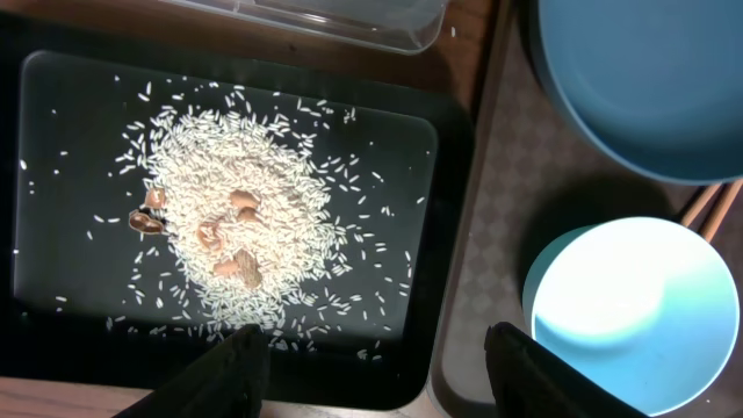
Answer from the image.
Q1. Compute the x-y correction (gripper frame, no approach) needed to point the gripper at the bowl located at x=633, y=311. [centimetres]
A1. The gripper should go 18.1 cm right and 10.6 cm down.

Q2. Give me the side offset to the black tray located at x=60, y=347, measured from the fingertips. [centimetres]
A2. About 18.9 cm left.

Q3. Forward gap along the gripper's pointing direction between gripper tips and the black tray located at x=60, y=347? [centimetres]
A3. Around 9.4 cm to go.

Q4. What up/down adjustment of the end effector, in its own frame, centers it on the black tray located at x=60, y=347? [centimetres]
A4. Shift 10.2 cm down.

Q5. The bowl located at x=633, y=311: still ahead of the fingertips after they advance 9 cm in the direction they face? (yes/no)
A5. yes

